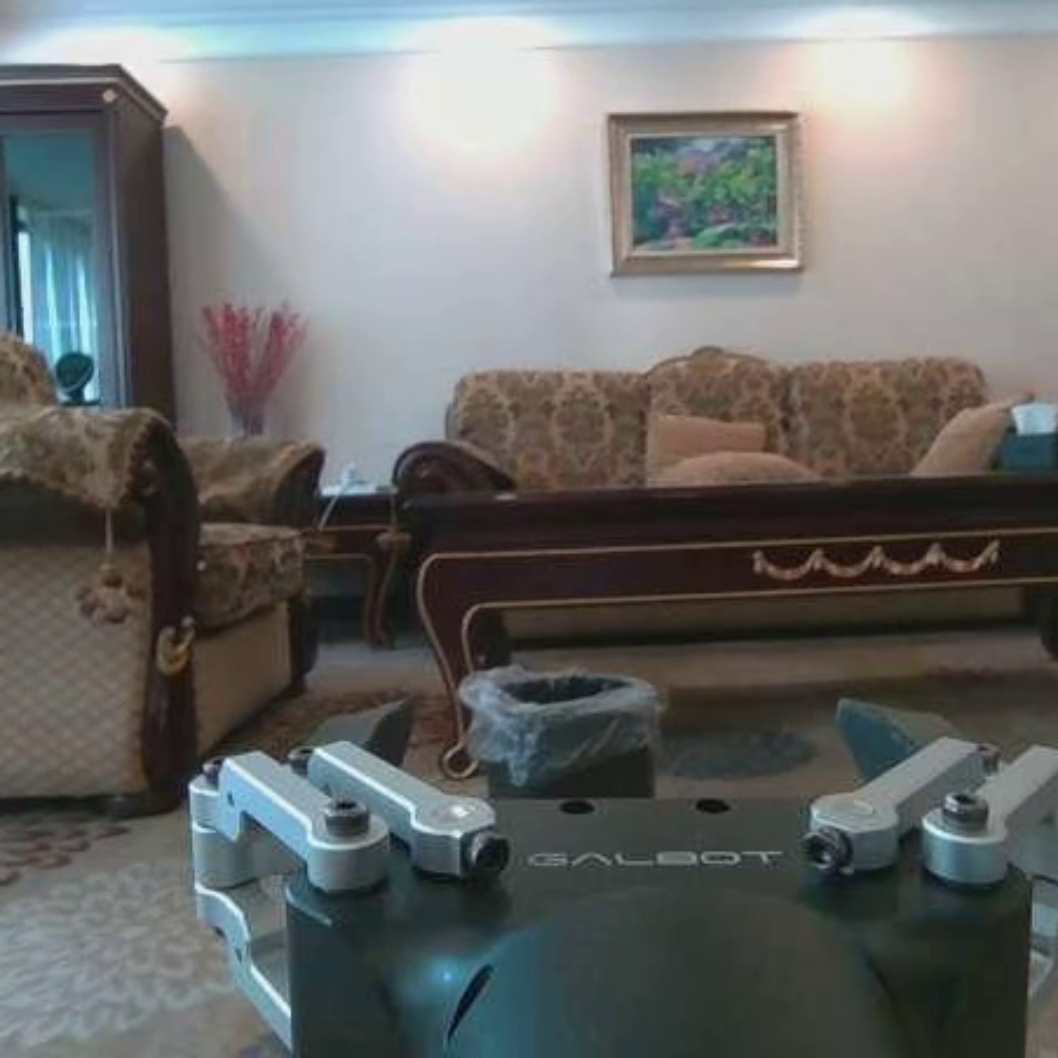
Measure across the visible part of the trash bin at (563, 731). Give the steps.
True span ≈ 23.3 cm
Opposite edges: (470, 731), (658, 731)
Span in pixels = 658 − 470 = 188 px
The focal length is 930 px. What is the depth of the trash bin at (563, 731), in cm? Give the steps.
Distance from the camera = focal length × true span / span in pixels = 930 × 23.3 / 188 = 115.3 cm
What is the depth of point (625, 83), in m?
3.848
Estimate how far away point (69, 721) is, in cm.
149.8
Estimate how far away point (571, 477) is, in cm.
351.0
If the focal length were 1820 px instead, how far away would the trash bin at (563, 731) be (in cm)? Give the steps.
Distance from the camera = focal length × true span / span in pixels = 1820 × 23.3 / 188 = 225.6 cm
